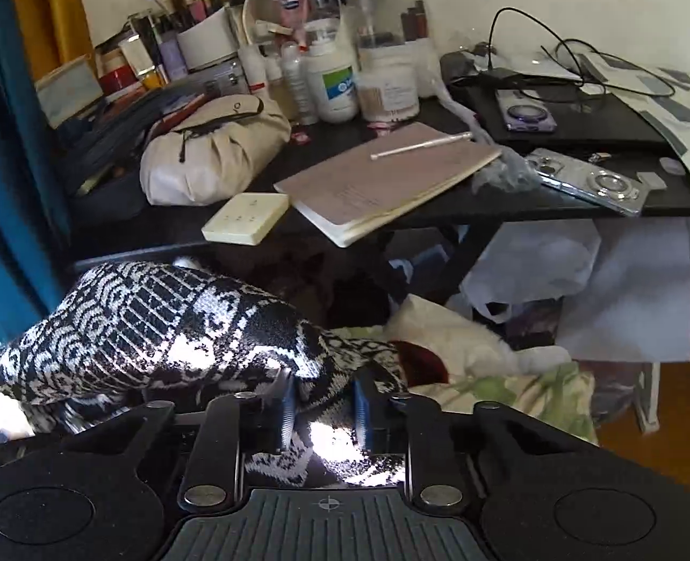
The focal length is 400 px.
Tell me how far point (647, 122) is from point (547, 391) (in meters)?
0.48

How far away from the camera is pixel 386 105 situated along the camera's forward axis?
0.62 meters

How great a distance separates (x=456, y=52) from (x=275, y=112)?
0.44 metres

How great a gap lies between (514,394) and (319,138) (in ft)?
1.60

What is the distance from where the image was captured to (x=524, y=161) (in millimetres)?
420

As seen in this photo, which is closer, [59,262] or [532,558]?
[532,558]

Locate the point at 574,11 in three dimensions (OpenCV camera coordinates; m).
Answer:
(0.520, -0.595, 0.638)

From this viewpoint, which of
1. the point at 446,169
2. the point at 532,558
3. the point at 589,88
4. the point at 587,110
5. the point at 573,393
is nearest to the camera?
the point at 532,558

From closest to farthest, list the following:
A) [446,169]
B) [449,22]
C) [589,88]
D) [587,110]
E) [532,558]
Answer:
1. [532,558]
2. [446,169]
3. [587,110]
4. [589,88]
5. [449,22]

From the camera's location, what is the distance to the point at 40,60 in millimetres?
495

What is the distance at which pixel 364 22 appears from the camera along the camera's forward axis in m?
0.63

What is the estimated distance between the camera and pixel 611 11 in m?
0.61

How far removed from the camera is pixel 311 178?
51.2cm

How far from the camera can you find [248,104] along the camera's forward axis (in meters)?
0.54

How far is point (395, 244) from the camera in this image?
105.5cm

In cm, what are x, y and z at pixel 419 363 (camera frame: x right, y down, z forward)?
(8.5, 9.4, 44.7)

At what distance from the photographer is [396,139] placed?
21.75 inches

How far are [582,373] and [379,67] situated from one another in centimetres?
56.1

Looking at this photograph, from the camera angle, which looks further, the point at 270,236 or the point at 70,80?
the point at 70,80

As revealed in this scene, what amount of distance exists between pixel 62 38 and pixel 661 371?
166.1 cm

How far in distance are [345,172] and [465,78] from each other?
1.160 feet

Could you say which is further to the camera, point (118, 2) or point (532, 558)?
point (118, 2)

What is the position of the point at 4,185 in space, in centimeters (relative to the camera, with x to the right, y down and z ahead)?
(-49.3, -14.1, 41.8)
